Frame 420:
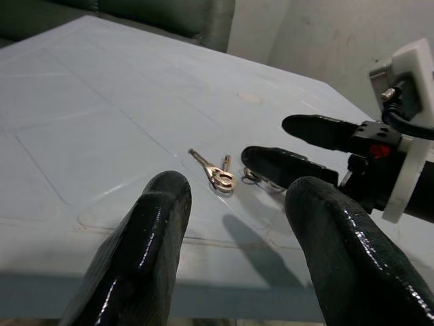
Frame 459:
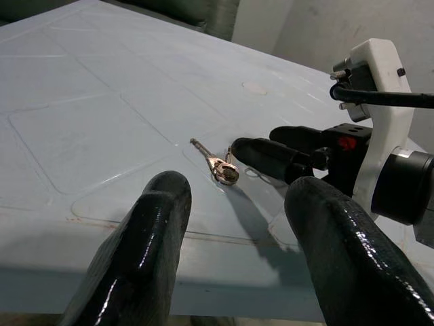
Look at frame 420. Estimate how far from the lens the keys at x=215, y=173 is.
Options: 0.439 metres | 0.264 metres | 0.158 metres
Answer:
0.264 metres
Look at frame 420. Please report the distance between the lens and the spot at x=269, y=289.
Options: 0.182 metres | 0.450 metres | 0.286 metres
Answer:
0.182 metres
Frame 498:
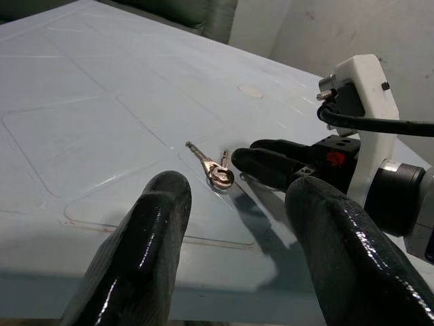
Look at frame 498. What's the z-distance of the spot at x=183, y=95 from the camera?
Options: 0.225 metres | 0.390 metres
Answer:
0.390 metres
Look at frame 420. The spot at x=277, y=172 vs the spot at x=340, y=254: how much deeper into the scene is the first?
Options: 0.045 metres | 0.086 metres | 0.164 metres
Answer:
0.164 metres
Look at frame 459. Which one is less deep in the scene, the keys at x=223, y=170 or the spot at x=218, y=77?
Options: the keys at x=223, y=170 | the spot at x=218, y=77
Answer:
the keys at x=223, y=170
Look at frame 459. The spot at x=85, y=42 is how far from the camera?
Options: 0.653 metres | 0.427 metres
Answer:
0.427 metres
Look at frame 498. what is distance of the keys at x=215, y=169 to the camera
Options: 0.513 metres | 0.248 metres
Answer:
0.248 metres
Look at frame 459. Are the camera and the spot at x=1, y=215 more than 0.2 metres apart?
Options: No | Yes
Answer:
No
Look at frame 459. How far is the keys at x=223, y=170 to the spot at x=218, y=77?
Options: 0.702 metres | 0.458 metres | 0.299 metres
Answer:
0.299 metres
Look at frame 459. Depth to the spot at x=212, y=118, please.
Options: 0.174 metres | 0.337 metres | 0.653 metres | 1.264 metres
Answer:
0.337 metres
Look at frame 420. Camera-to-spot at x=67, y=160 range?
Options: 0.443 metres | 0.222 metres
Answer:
0.222 metres
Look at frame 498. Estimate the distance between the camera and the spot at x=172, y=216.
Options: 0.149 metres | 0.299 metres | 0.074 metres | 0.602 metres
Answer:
0.074 metres
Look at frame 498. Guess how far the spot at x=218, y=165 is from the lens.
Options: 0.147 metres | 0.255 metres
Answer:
0.255 metres
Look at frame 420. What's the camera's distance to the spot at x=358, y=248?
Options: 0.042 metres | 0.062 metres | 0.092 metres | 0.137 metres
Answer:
0.062 metres
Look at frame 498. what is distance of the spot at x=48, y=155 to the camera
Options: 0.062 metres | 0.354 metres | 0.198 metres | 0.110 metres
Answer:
0.198 metres
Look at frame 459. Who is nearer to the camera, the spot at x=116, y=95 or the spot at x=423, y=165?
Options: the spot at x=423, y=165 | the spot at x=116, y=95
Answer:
the spot at x=423, y=165
